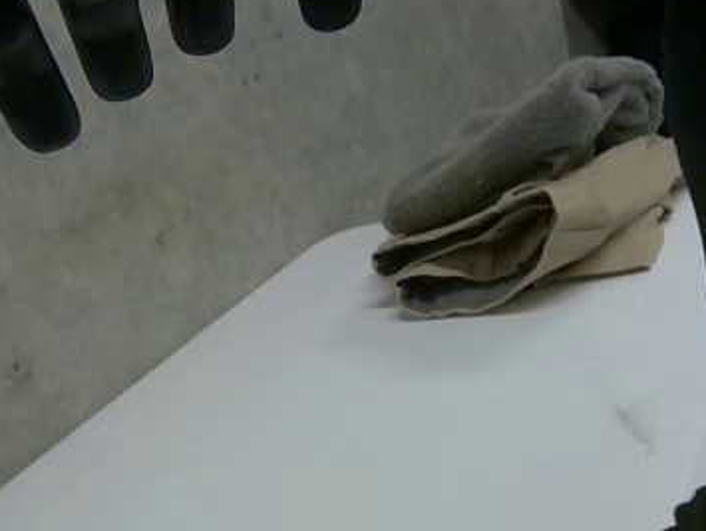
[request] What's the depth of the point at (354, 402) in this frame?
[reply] ~51.9 cm.
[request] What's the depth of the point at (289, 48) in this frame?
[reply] ~99.2 cm.
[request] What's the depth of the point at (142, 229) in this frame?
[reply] ~78.8 cm.
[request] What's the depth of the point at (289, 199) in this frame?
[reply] ~96.0 cm.
